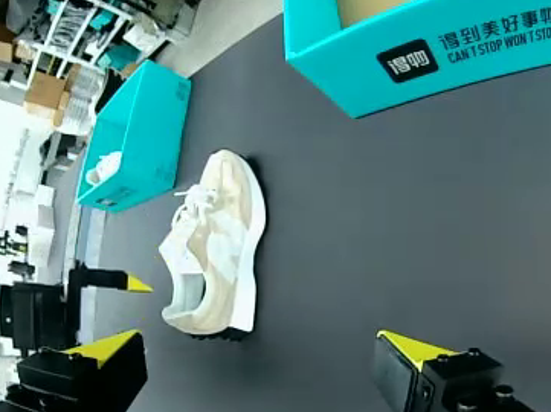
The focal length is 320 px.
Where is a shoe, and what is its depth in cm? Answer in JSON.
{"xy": [206, 249], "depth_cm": 41.6}
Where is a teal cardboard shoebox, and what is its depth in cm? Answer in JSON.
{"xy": [428, 3], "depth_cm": 20.2}
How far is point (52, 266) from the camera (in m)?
1.68
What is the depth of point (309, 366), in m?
0.37
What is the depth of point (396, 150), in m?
0.35
